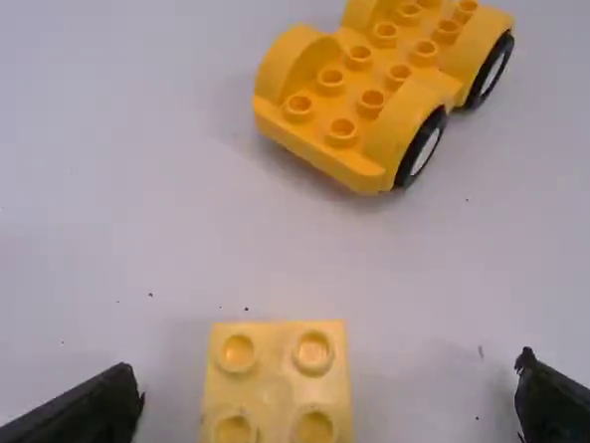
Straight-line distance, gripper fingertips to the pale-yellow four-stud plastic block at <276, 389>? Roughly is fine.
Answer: 17mm
